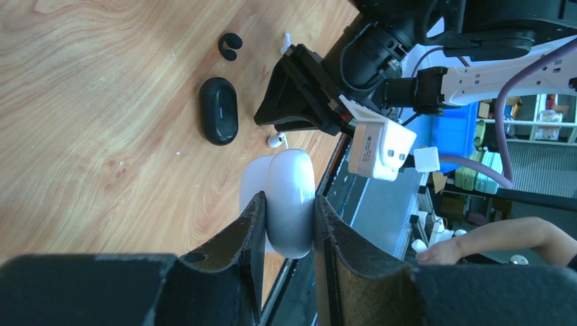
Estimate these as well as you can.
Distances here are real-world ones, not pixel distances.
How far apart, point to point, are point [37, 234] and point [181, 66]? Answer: about 172 mm
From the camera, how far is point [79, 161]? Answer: about 216 mm
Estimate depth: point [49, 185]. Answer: about 203 mm
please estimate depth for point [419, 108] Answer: about 582 mm
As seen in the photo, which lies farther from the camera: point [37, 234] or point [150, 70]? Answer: point [150, 70]
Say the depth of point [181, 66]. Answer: about 269 mm
